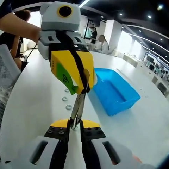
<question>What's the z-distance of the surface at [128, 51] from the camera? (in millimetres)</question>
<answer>Around 4038 mm</answer>
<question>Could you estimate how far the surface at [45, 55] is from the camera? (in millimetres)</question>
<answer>Around 84 mm</answer>
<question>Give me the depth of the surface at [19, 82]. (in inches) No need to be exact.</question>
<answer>Around 7 in</answer>
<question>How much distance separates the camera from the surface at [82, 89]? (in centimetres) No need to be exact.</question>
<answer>Around 7 cm</answer>
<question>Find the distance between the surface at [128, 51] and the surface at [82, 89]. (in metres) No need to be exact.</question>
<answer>Around 5.47 m</answer>
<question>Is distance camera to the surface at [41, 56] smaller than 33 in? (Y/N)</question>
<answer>Y</answer>
